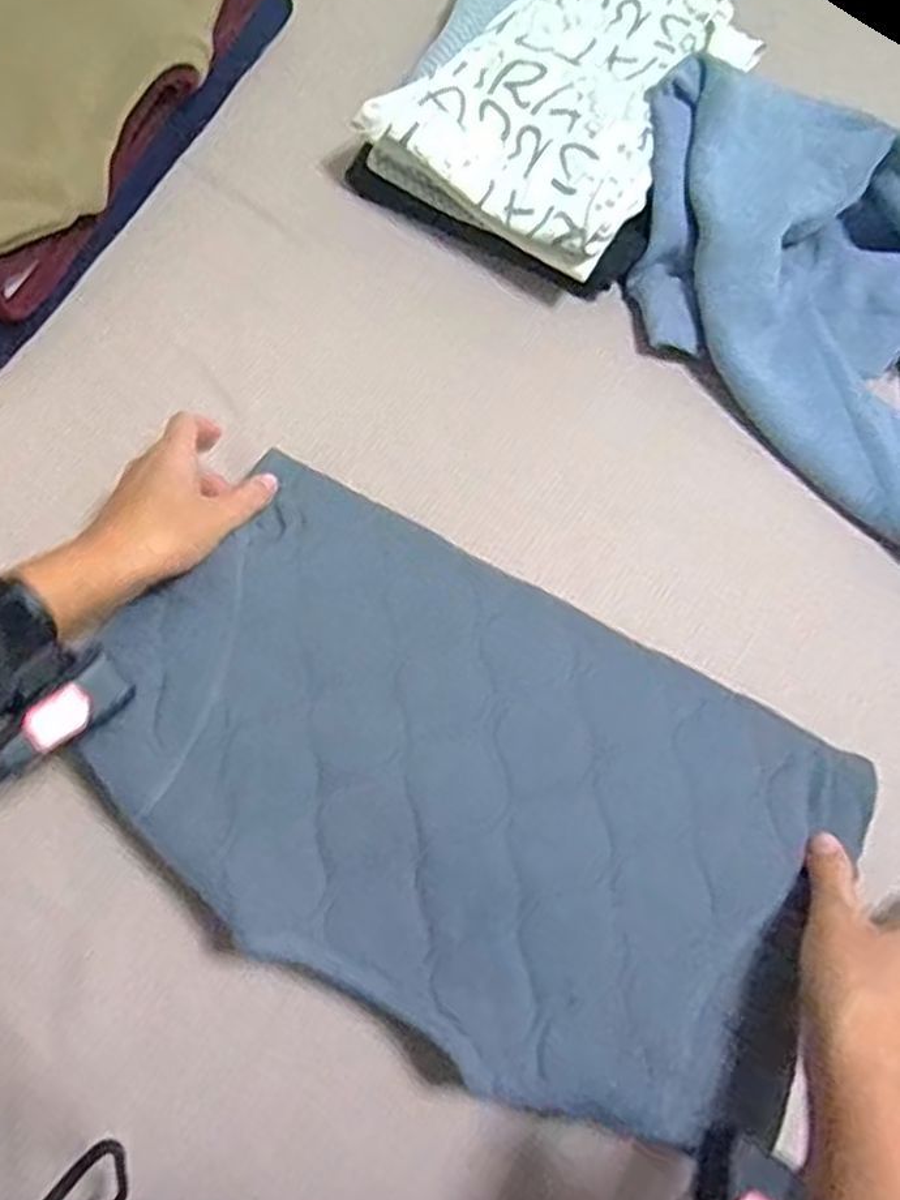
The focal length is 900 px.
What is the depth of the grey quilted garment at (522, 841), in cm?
47.2
